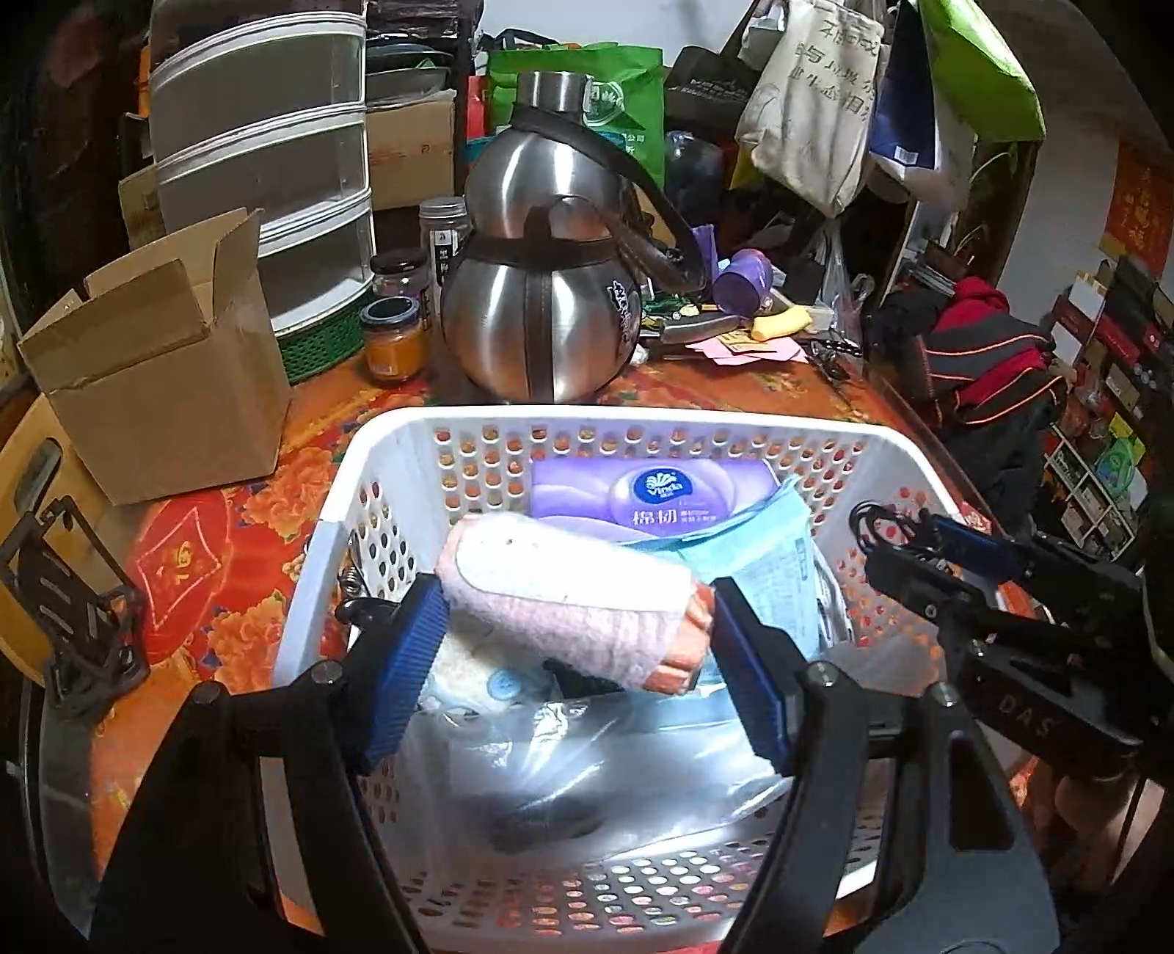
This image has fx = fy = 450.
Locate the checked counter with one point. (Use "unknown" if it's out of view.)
unknown
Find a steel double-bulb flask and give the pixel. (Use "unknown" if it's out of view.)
column 544, row 323
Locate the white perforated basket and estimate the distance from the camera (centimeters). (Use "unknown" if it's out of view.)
column 588, row 420, 21.1 cm
